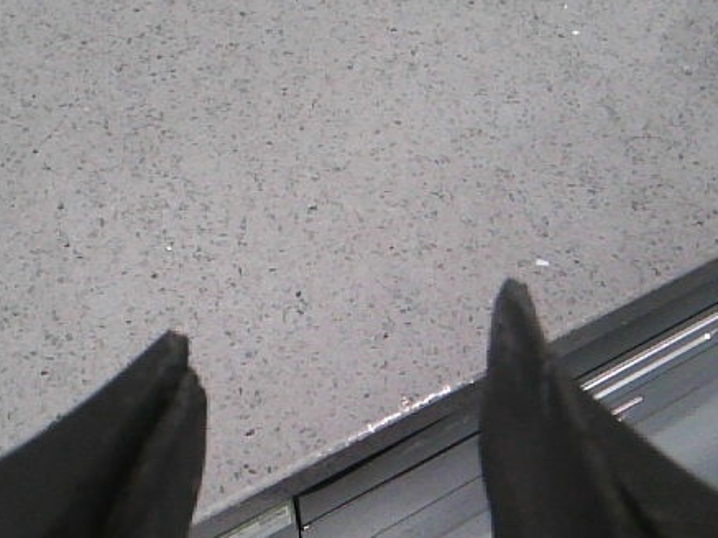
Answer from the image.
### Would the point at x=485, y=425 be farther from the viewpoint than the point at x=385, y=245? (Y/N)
N

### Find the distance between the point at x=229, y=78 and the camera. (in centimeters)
38.5 centimetres

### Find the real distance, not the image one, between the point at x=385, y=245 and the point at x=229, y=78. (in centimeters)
11.7 centimetres

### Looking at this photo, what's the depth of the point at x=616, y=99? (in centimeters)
38.5 centimetres

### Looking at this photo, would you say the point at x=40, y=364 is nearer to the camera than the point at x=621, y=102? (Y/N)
Y

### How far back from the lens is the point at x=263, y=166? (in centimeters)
36.3 centimetres

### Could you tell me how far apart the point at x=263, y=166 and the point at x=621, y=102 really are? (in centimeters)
17.4 centimetres

